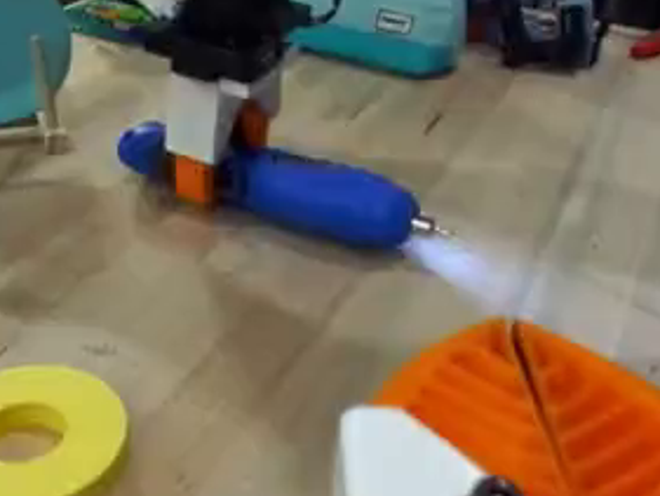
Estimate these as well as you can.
What is the Euclidean distance between the surface at column 254, row 88 and the surface at column 541, row 250? Reply in plain English.
distance from the surface at column 254, row 88 to the surface at column 541, row 250 is roughly 0.204 m
Depth estimate for the surface at column 541, row 250, please. Reply in plain English.
As far as I can tell, the surface at column 541, row 250 is 0.542 m from the camera.
At what distance from the camera does the surface at column 557, row 262 appear? Reply in plain English.
In camera coordinates, the surface at column 557, row 262 has a depth of 0.530 m.
Who's farther from the camera here, the surface at column 461, row 92 or the surface at column 95, row 299? Reply in plain English.
Depth comparison of the surface at column 461, row 92 and the surface at column 95, row 299: the farther is the surface at column 461, row 92.
